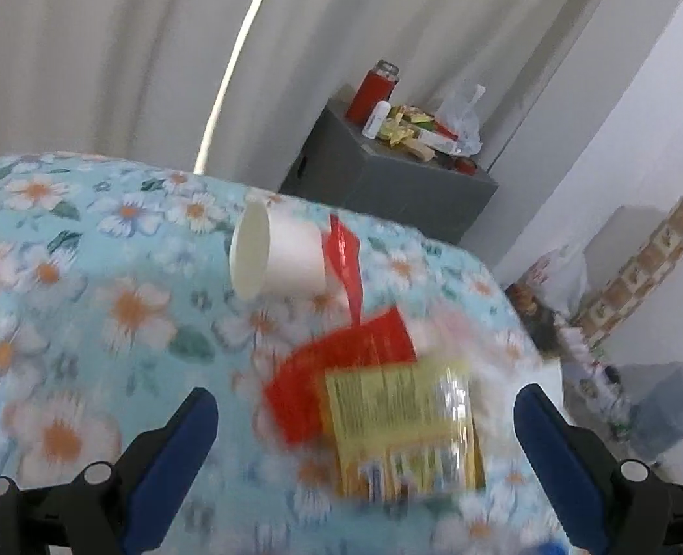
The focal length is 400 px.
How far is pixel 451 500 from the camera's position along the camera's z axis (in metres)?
0.238

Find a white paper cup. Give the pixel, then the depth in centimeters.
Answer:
(274, 257), 26.5 centimeters

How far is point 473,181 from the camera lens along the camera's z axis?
1.144 metres

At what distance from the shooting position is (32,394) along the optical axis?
171 mm

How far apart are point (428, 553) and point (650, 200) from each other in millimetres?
1788

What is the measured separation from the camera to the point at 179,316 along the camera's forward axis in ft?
0.869

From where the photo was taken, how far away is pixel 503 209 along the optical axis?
1360 millimetres

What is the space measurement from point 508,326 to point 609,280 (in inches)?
50.73

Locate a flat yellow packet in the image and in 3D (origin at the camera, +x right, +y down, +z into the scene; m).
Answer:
(404, 430), at (0.038, 0.095, 0.234)

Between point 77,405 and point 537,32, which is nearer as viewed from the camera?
point 77,405

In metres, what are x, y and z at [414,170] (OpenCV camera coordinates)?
(0.189, -0.279, 1.008)

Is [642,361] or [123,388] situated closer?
[123,388]

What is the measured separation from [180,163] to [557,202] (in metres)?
1.212

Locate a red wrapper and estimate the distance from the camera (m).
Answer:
[354, 345], 0.269 m

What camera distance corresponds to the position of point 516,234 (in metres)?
1.318

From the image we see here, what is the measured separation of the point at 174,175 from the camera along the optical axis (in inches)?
15.26

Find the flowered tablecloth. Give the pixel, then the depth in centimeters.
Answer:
(40, 326), 20.3 centimeters

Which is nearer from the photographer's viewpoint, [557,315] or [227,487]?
[227,487]

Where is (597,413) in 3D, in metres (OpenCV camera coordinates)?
(0.962, 0.516, 1.227)

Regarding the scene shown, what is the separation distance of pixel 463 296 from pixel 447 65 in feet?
3.453

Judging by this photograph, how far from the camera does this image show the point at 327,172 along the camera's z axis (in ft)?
3.446
